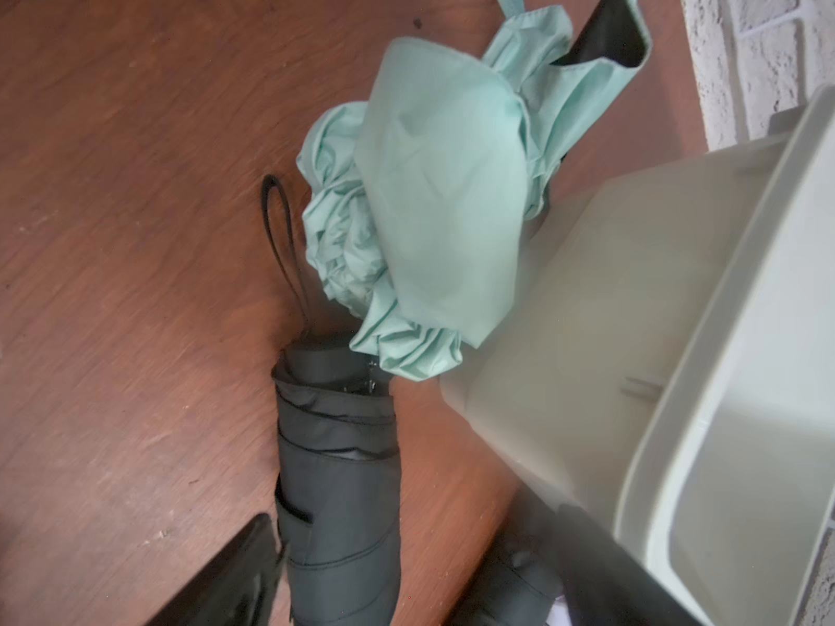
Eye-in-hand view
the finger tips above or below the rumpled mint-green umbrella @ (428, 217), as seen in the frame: below
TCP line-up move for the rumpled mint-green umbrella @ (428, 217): 0 centimetres to the right / 6 centimetres up
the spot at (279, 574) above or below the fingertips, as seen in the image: below
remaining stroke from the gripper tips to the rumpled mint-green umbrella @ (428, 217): 6 centimetres
